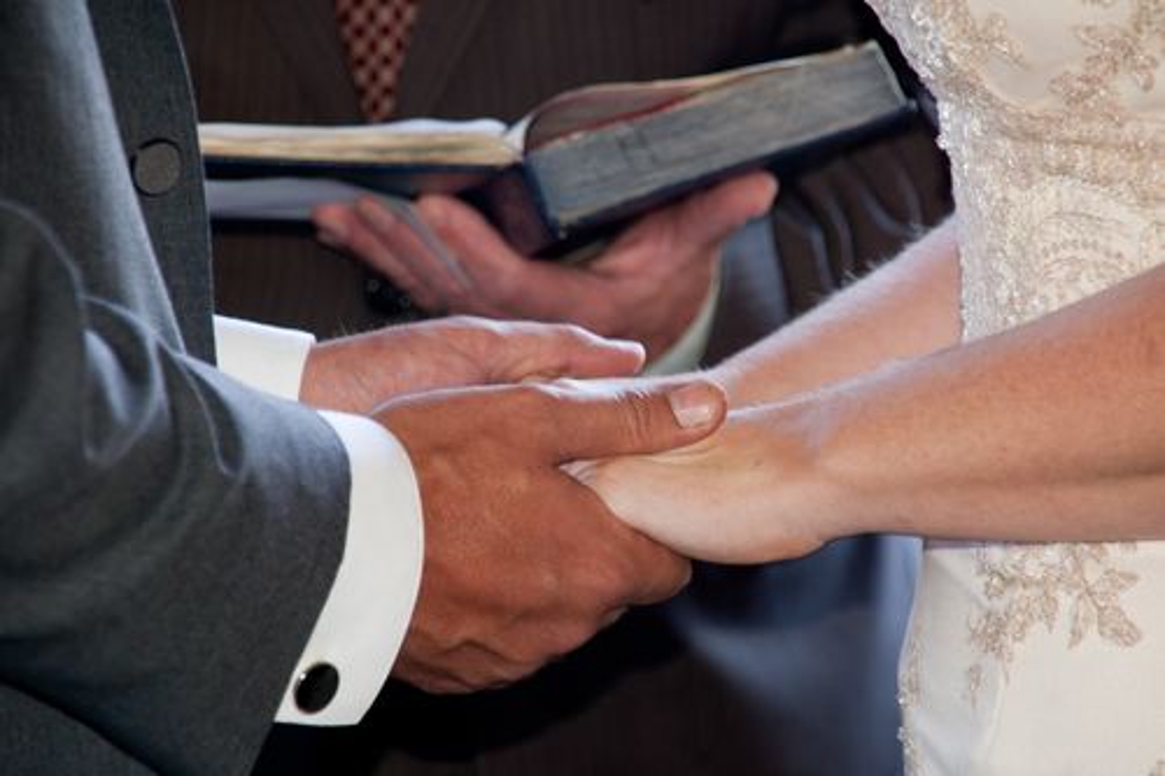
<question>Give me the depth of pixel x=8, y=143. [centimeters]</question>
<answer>~100.7cm</answer>
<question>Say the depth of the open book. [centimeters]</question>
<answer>~130.5cm</answer>
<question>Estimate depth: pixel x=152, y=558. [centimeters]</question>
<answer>~100.8cm</answer>
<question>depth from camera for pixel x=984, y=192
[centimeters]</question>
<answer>~109.0cm</answer>
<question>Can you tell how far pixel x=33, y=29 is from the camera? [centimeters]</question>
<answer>~101.4cm</answer>
